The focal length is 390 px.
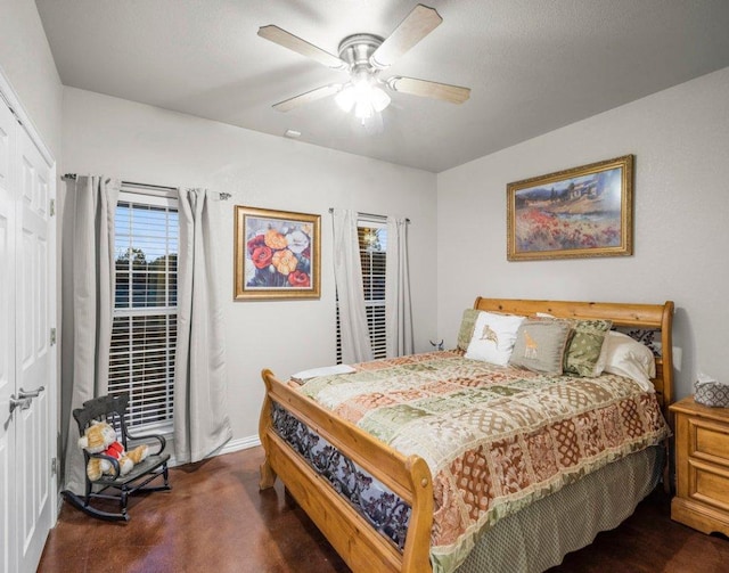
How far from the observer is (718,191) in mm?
2545

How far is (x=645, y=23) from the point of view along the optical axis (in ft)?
6.74

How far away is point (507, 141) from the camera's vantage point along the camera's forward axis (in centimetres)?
372

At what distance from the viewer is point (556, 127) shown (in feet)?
11.1

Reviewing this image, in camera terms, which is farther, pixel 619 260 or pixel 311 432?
pixel 619 260

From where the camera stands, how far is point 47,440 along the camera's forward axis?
2213 mm

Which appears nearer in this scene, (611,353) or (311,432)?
(311,432)

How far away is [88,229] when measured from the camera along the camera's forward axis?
268 cm

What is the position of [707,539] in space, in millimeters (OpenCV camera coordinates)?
(1908, 1405, 2152)

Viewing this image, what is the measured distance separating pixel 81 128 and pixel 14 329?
1818mm

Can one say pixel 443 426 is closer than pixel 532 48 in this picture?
Yes

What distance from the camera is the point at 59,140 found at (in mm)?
2617

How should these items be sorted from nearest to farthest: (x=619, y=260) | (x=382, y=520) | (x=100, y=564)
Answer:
(x=382, y=520) → (x=100, y=564) → (x=619, y=260)

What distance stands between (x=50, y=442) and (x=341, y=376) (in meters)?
1.75

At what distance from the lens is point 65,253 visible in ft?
8.83

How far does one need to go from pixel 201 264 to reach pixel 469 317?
2410mm

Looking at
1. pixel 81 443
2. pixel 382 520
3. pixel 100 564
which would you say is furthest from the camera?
pixel 81 443

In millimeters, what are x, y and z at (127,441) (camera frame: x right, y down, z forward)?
(-1740, 1135, 2838)

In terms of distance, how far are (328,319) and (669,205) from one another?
9.58 feet

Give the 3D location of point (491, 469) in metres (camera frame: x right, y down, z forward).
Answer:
(0.53, 0.76, 1.61)

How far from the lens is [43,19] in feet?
6.68

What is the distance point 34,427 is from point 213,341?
130cm

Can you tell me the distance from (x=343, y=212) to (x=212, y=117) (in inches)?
55.9
